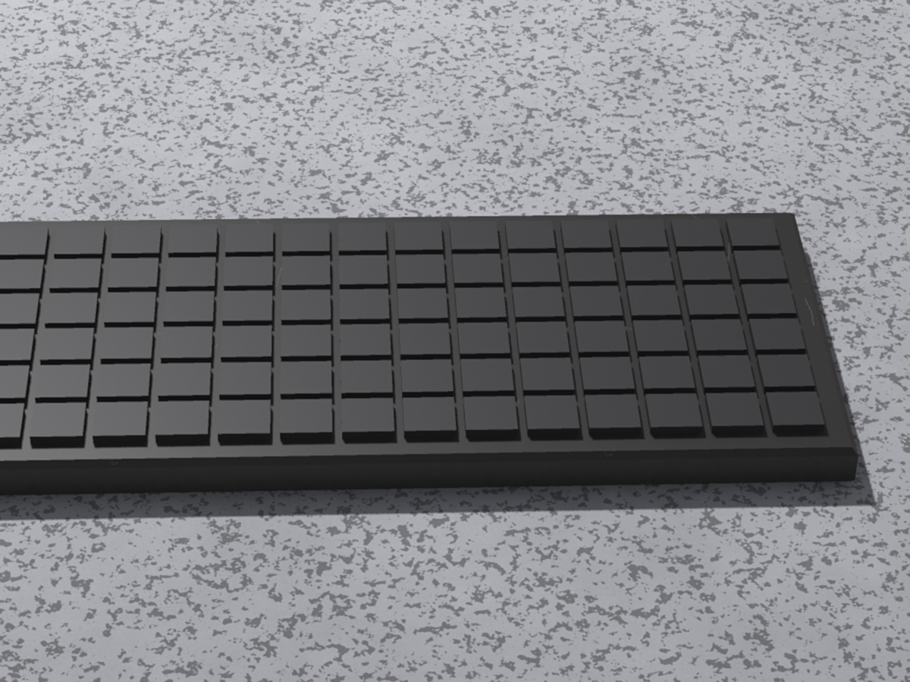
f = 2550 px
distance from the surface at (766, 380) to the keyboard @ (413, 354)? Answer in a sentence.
The real-world distance between the surface at (766, 380) and the keyboard @ (413, 354) is approximately 11.2 centimeters.
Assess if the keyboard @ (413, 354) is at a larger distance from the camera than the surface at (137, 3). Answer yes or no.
no
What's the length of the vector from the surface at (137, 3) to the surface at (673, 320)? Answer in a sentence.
The estimated distance from the surface at (673, 320) to the surface at (137, 3) is 30.0 centimeters.
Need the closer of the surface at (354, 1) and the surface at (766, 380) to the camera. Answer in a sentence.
Looking at the surface at (354, 1) and the surface at (766, 380), the camera sits closer to the surface at (766, 380).
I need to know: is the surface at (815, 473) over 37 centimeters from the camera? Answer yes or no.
yes
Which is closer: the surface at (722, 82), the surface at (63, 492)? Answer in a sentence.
Of the surface at (63, 492) and the surface at (722, 82), the one nearer the lens is the surface at (63, 492).
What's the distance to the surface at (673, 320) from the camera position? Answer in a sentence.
The surface at (673, 320) lies at roughly 82.8 centimeters from the camera.
